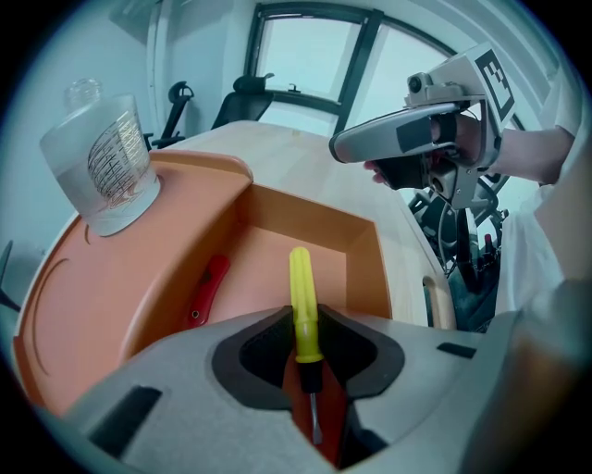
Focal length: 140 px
the box @ (365, 264) observed depth: 0.11 m
distance from camera to the screwdriver @ (302, 283): 0.11 m
line length the screwdriver @ (302, 283) to the spot at pixel (413, 151): 0.14 m
the spot at pixel (239, 266)/the spot at pixel (413, 151) farther from lens: The spot at pixel (239, 266)
the spot at pixel (397, 247) z-depth: 0.19 m
